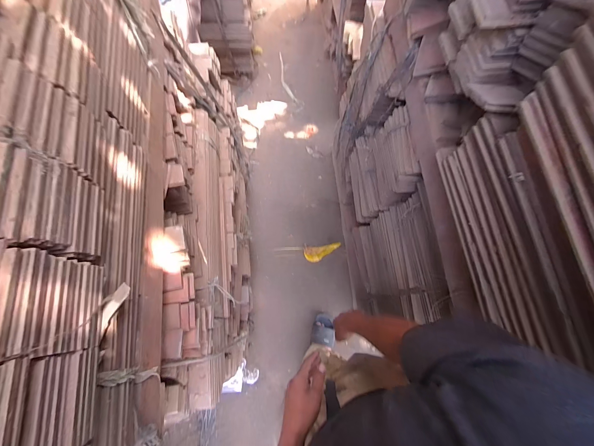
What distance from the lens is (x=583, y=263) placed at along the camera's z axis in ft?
0.82

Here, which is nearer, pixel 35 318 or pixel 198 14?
pixel 35 318

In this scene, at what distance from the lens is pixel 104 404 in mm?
339

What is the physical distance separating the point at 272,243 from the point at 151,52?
3.370ft

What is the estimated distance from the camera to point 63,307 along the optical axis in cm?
28.0

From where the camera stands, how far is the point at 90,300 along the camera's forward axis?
1.030 feet

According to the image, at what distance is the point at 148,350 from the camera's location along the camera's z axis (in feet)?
1.52

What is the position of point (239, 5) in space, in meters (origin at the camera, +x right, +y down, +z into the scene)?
(-0.294, -1.115, 1.403)

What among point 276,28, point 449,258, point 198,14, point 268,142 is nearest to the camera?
point 449,258

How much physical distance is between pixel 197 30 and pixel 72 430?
1.34 m

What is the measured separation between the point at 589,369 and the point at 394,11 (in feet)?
2.99

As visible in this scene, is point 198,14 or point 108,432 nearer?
point 108,432

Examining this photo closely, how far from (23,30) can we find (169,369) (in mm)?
589

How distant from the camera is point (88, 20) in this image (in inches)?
16.00

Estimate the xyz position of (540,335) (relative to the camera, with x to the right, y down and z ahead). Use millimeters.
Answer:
(308, 142, 346)

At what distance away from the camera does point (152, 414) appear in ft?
1.52

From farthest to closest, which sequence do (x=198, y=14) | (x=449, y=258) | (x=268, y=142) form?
1. (x=268, y=142)
2. (x=198, y=14)
3. (x=449, y=258)

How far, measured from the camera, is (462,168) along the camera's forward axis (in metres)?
0.47

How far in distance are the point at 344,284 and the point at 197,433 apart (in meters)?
0.94

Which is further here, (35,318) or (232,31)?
(232,31)

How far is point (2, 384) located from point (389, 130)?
866 mm

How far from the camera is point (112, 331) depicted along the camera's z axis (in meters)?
0.37

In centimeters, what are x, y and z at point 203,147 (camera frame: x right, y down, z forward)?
(-28.3, -22.7, 82.5)
